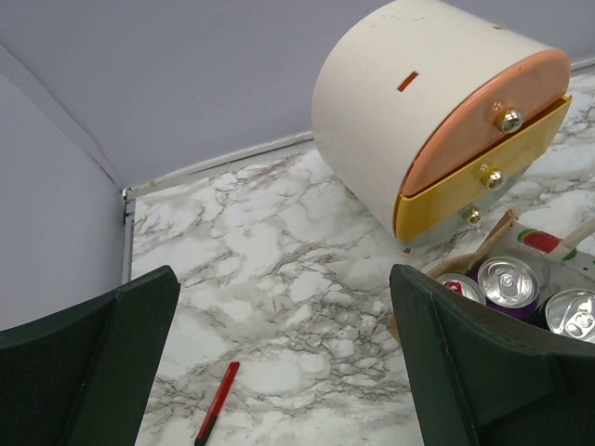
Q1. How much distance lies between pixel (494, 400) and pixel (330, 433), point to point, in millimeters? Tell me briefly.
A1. 391 millimetres or so.

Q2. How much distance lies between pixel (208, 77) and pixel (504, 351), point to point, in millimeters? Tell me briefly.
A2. 567 millimetres or so.

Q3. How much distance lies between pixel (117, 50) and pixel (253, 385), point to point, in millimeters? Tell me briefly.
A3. 477 millimetres or so.

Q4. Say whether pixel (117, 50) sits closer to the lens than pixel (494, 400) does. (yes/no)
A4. No.

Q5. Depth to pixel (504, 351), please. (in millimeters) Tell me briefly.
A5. About 68 millimetres from the camera.

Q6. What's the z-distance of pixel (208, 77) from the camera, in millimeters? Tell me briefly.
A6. I'd estimate 546 millimetres.

